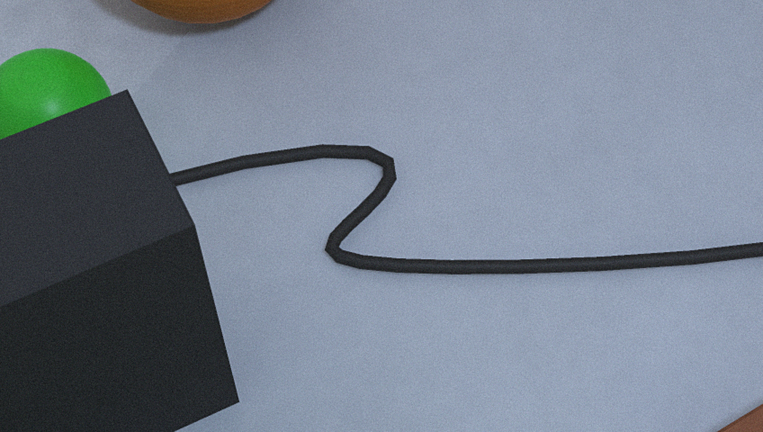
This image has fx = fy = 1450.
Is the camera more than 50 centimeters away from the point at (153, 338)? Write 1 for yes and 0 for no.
0
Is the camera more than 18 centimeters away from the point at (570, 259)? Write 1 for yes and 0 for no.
1
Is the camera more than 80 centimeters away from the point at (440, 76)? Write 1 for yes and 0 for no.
0
